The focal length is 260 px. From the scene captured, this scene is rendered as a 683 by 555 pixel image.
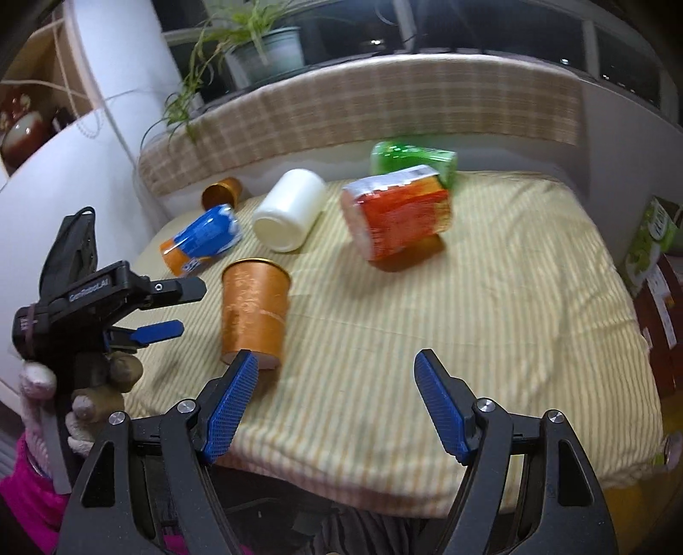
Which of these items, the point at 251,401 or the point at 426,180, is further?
the point at 426,180

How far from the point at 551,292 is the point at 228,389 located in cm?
26.7

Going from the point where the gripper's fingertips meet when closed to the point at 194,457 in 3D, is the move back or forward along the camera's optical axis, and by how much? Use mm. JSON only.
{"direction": "back", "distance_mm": 79}

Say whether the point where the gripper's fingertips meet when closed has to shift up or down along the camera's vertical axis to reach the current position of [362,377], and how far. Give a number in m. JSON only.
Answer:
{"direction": "down", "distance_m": 0.038}

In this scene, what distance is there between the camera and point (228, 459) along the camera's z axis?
0.613 ft

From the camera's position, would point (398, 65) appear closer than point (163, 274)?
Yes

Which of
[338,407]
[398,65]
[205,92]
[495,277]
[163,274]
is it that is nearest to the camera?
[338,407]

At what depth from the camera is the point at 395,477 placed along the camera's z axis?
0.464 feet

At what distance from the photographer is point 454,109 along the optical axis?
297 millimetres

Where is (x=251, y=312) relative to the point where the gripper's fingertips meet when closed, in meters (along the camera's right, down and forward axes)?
(-0.069, -0.014, 0.072)

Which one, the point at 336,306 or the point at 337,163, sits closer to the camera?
the point at 336,306

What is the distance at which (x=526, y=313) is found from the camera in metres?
0.188

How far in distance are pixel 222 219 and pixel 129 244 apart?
0.394m

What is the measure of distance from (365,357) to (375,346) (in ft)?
0.041

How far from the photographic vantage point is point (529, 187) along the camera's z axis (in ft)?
0.937

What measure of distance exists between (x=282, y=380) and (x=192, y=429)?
157 mm

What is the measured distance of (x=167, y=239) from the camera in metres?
0.492

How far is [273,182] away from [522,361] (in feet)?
1.606

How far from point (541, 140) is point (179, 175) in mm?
727

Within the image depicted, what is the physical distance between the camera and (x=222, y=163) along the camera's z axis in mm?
457

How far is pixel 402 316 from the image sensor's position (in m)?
0.228

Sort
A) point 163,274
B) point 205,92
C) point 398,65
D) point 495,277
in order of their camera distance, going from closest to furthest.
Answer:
point 495,277 → point 398,65 → point 163,274 → point 205,92

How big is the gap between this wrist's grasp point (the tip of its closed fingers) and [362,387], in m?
0.082

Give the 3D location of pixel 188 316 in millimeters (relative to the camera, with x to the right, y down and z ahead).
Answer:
(-193, 42, 302)

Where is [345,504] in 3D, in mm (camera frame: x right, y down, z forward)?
(6, 174, 152)

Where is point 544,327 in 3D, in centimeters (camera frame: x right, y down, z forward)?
(17.9, 3.8, 17.2)

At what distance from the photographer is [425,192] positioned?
229mm
